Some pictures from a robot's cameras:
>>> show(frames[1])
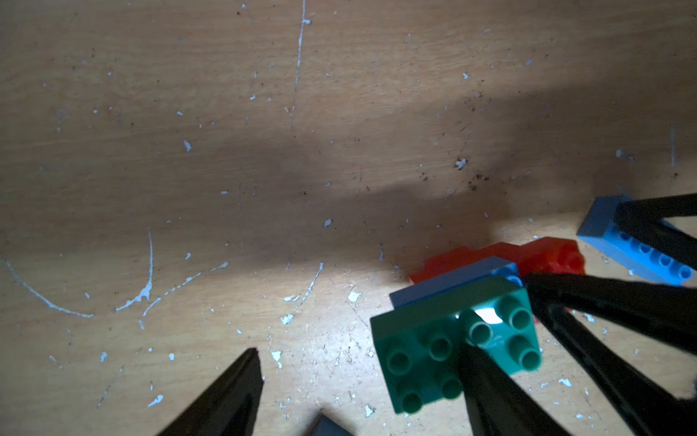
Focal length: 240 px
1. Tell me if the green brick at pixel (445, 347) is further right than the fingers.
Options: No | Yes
Yes
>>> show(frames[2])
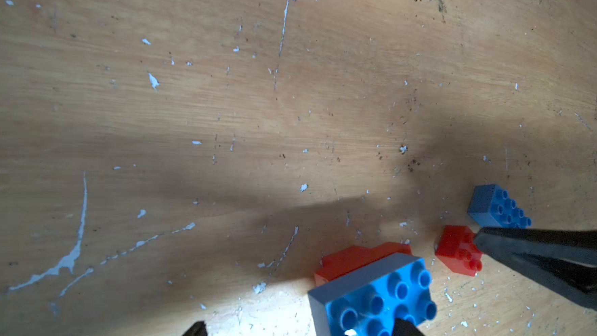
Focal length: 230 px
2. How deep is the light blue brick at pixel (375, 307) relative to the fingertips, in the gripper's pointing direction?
1.6 centimetres
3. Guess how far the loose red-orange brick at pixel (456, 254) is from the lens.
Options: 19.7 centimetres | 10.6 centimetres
19.7 centimetres
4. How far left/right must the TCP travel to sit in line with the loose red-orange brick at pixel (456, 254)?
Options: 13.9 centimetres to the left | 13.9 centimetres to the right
13.9 centimetres to the right
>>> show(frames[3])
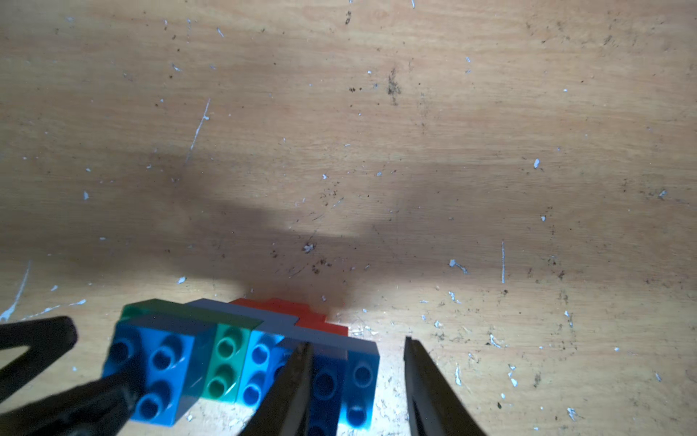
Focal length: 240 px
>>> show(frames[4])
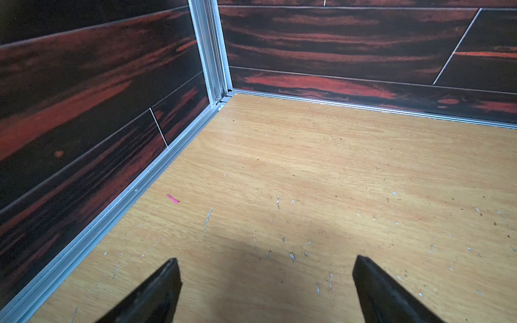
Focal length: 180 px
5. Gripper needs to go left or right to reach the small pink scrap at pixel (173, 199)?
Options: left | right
left
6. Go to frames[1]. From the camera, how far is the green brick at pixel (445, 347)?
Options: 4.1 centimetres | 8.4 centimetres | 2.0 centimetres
8.4 centimetres
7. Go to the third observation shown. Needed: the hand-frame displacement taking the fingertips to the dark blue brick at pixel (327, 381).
0.9 centimetres to the left / 0.6 centimetres down / 0.6 centimetres back
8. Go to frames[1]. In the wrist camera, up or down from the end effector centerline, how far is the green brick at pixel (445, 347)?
1.3 centimetres up
